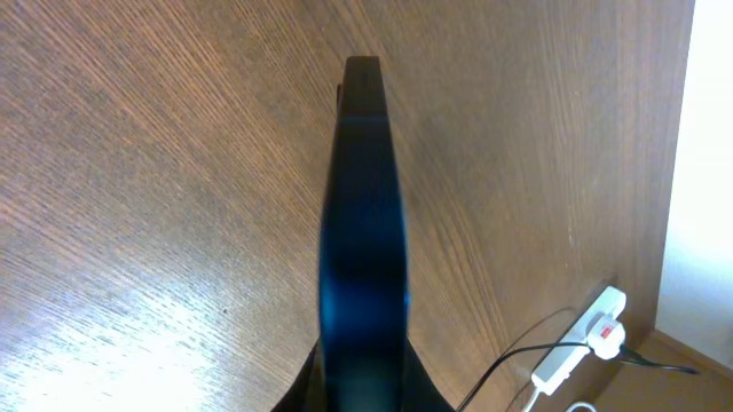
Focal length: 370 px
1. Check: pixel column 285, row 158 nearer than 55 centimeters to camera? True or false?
True
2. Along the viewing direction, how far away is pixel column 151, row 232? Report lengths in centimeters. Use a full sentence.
Along the camera's viewing axis, pixel column 151, row 232 is 19.9 centimeters out.
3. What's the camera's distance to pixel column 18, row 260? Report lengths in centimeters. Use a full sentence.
The z-distance from the camera to pixel column 18, row 260 is 17.2 centimeters.
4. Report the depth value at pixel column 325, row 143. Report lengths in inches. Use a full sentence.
Pixel column 325, row 143 has a depth from the camera of 9.3 inches.
